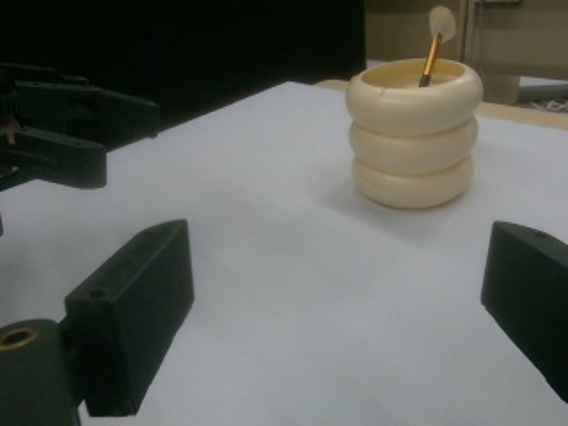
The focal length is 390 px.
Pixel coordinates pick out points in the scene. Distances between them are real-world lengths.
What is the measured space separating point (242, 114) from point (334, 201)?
28.2 centimetres

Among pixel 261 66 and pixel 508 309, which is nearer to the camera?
pixel 508 309

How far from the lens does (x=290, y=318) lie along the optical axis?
0.243 meters

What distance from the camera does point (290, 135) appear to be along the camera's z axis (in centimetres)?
47.9

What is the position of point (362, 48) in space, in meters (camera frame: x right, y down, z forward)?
(0.276, -0.569, 1.323)

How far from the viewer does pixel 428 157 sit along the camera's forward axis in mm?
280

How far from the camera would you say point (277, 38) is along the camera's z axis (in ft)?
3.467

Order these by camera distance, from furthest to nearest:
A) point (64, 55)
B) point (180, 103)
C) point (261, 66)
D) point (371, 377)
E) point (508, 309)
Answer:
point (261, 66), point (180, 103), point (64, 55), point (371, 377), point (508, 309)

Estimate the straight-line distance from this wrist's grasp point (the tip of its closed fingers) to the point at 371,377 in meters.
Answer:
0.124

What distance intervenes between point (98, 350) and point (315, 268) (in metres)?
0.217

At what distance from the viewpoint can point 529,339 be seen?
8.0 centimetres

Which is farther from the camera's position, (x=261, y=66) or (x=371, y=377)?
(x=261, y=66)

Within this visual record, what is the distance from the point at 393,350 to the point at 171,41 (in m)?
0.855

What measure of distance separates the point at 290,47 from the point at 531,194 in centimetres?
93.3

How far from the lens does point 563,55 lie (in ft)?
4.360

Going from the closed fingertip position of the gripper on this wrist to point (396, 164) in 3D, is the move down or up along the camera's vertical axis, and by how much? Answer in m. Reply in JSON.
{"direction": "up", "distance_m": 0.044}

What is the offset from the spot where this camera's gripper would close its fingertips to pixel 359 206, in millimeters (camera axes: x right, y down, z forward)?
(52, -12, 219)

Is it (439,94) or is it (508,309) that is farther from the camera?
(439,94)

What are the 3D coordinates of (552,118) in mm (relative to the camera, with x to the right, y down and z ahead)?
(332, -117, 458)

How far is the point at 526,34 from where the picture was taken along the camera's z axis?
1.368 metres

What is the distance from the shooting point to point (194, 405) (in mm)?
207

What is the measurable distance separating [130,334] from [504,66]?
69.62 inches

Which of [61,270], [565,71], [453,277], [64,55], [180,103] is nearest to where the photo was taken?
[453,277]

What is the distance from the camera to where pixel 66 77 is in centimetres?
26.8

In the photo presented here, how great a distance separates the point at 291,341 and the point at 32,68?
241 millimetres

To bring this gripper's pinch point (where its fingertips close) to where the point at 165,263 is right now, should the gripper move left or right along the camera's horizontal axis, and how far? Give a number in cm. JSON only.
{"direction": "left", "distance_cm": 3.9}

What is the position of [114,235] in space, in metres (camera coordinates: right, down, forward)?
(-0.154, 0.020, 0.358)
